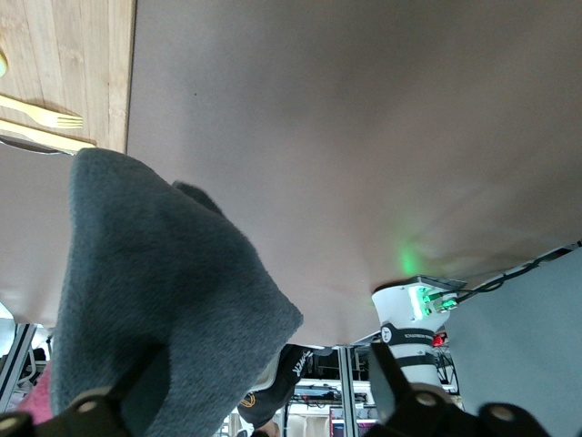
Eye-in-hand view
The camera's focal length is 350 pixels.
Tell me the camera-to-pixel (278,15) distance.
13.0 inches.
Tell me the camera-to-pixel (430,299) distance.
33.9 inches.
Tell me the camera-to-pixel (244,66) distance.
14.7 inches.
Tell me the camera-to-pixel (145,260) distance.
6.6 inches.
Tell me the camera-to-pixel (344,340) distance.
54.6 inches.
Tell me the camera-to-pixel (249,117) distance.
17.1 inches.
